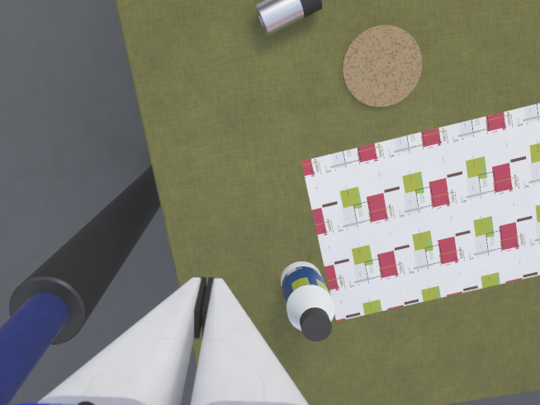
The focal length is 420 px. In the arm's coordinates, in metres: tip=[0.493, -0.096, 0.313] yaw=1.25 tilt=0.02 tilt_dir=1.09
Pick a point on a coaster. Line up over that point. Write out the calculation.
Coaster: pixel (381, 66)
Where the gripper would land: (226, 160)
Gap right in the image ~ 0.166 m
Gap up in the image ~ 0.109 m
Image right, in the arm's axes = (cos(yaw), sin(yaw)) = (cos(1.25), sin(1.25)) = (0.315, 0.949)
Image up, in the arm's axes = (-sin(yaw), cos(yaw)) = (-0.949, 0.315)
Move = gap right * image right + gap up * image up = 0.166 * (0.315, 0.949) + 0.109 * (-0.949, 0.315) = (-0.051, 0.192) m
Target = tip + move = (0.493, -0.096) + (-0.051, 0.192) = (0.442, 0.096) m
Distance to move = sqrt((-0.051)**2 + 0.192**2) = 0.199 m
Lined up already (within 0.02 m)? 0.199 >= 0.02, so no
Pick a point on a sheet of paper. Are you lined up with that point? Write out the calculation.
Sheet of paper: pixel (429, 213)
Where the gripper would land: (226, 160)
Gap right in the image ~ 0.242 m
Gap up in the image ~ -0.057 m
Image right, in the arm's axes = (cos(yaw), sin(yaw)) = (cos(1.25), sin(1.25)) = (0.315, 0.949)
Image up, in the arm's axes = (-sin(yaw), cos(yaw)) = (-0.949, 0.315)
Move = gap right * image right + gap up * image up = 0.242 * (0.315, 0.949) + (-0.057) * (-0.949, 0.315) = (0.130, 0.212) m
Target = tip + move = (0.493, -0.096) + (0.130, 0.212) = (0.623, 0.116) m
Distance to move = sqrt(0.130**2 + 0.212**2) = 0.249 m
Lined up (within 0.02 m)? 0.249 >= 0.02, so no
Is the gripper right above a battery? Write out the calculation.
Battery: pixel (289, 6)
Where the gripper would land: (226, 160)
Gap right in the image ~ 0.059 m
Gap up in the image ~ 0.162 m
Image right, in the arm's axes = (cos(yaw), sin(yaw)) = (cos(1.25), sin(1.25)) = (0.315, 0.949)
Image up, in the arm's axes = (-sin(yaw), cos(yaw)) = (-0.949, 0.315)
Move = gap right * image right + gap up * image up = 0.059 * (0.315, 0.949) + 0.162 * (-0.949, 0.315) = (-0.135, 0.107) m
Target = tip + move = (0.493, -0.096) + (-0.135, 0.107) = (0.358, 0.011) m
Distance to move = sqrt((-0.135)**2 + 0.107**2) = 0.172 m
Lined up (within 0.02 m)? 0.172 >= 0.02, so no
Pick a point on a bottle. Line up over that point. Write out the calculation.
Bottle: pixel (307, 300)
Where the gripper would land: (226, 160)
Gap right in the image ~ 0.088 m
Gap up in the image ~ -0.129 m
Image right, in the arm's axes = (cos(yaw), sin(yaw)) = (cos(1.25), sin(1.25)) = (0.315, 0.949)
Image up, in the arm's axes = (-sin(yaw), cos(yaw)) = (-0.949, 0.315)
Move = gap right * image right + gap up * image up = 0.088 * (0.315, 0.949) + (-0.129) * (-0.949, 0.315) = (0.150, 0.043) m
Target = tip + move = (0.493, -0.096) + (0.150, 0.043) = (0.643, -0.053) m
Distance to move = sqrt(0.150**2 + 0.043**2) = 0.156 m
Lined up already (within 0.02 m)? 0.156 >= 0.02, so no
